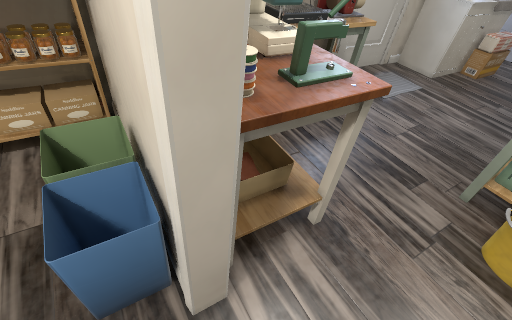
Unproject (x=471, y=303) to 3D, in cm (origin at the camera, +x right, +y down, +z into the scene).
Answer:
(89.8, 59.8, 111.5)

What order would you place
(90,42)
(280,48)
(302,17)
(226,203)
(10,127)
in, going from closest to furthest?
(226,203)
(280,48)
(10,127)
(90,42)
(302,17)

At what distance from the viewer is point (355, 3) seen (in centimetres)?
206.4

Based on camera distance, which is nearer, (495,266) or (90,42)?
(495,266)

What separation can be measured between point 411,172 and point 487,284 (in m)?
0.71

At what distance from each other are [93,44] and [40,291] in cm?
132.1

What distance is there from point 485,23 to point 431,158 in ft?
7.16

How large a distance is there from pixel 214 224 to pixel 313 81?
489mm

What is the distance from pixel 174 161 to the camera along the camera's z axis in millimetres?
483

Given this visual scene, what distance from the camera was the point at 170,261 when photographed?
1.12 meters

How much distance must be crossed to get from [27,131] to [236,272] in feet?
4.37

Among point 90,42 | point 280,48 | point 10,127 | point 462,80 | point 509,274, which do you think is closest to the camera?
point 280,48

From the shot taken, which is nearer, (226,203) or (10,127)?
(226,203)

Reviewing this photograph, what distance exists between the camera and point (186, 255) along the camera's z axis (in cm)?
69.9

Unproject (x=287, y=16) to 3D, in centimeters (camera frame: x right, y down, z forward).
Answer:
(20.1, -91.4, 170.4)

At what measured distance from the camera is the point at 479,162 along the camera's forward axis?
6.178ft

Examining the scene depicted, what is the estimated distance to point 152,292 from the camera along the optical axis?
1001 mm

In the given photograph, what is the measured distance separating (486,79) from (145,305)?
4.11m

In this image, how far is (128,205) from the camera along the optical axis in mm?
1048

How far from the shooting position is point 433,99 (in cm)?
259.7

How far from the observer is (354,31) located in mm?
2091

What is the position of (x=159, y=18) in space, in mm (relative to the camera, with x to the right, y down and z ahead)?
(-119, -175, 331)

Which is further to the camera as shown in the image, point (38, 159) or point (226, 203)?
point (38, 159)
